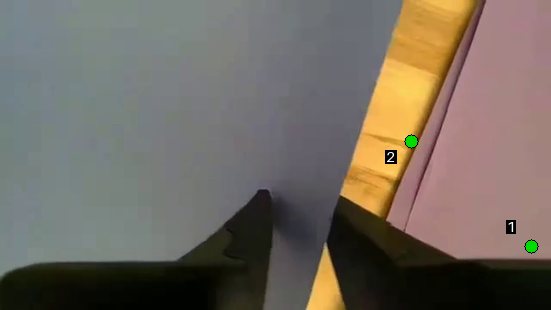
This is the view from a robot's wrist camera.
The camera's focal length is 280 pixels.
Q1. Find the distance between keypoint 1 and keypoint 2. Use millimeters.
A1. 93 mm.

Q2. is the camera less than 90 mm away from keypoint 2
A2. Nope.

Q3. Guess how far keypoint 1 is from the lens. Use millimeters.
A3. 156 mm.

